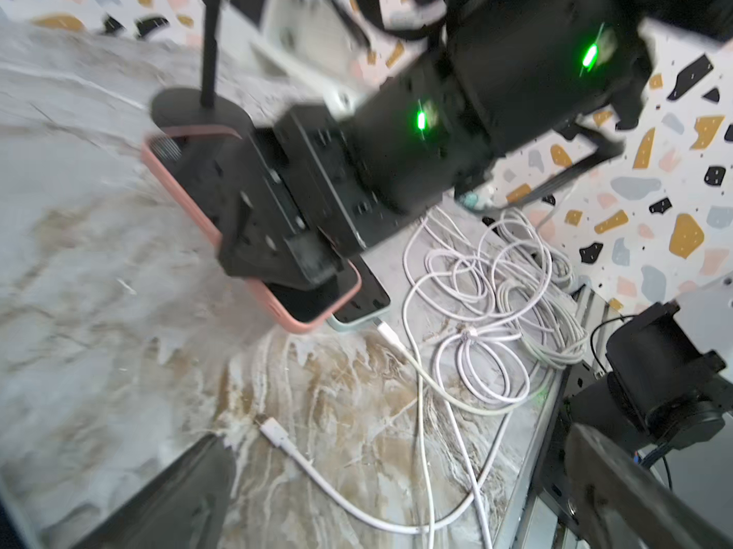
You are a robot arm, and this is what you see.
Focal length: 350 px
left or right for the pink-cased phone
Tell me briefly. With respect to the fingers, the pink-cased phone is located on the left.
